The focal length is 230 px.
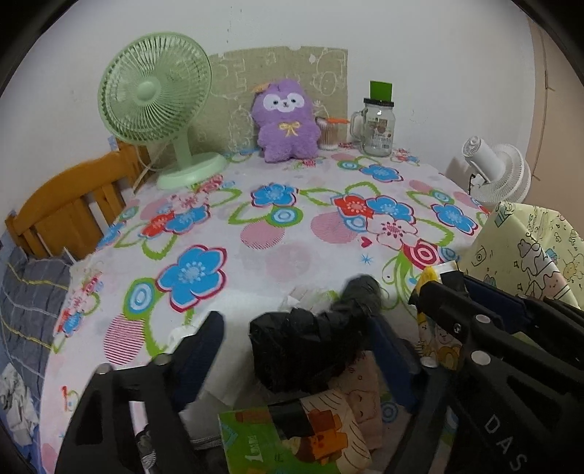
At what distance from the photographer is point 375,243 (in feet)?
0.802

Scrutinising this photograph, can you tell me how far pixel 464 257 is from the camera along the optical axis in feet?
0.585

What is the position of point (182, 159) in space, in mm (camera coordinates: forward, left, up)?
(412, 243, 208)

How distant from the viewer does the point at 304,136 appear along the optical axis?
422 mm

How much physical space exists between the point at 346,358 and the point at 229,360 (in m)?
0.090

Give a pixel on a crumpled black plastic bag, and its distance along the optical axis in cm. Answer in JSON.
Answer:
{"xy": [310, 342], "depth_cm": 10.6}

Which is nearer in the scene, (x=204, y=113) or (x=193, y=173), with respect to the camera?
(x=193, y=173)

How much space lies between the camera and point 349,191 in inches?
13.23

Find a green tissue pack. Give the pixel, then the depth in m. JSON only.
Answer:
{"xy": [252, 437], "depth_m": 0.084}

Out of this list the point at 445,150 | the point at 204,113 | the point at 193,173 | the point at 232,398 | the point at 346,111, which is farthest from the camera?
the point at 445,150

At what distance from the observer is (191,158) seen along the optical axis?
0.427m

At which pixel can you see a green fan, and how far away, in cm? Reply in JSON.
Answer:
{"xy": [156, 106], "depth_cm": 25.1}

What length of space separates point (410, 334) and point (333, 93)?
582 millimetres

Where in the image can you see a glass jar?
[377, 126]

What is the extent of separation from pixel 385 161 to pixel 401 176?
0.294ft

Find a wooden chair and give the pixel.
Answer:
[73, 204]

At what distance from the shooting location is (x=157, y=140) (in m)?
0.308

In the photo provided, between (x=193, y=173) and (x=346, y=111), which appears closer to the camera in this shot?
(x=193, y=173)

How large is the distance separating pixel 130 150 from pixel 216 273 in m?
0.492

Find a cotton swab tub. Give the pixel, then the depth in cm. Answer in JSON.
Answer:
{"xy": [328, 136], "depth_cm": 48.3}

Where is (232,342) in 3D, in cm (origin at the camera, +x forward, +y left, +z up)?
(16.6, 4.9, -7.0)

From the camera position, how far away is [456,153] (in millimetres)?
621

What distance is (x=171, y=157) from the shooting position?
1.661 ft
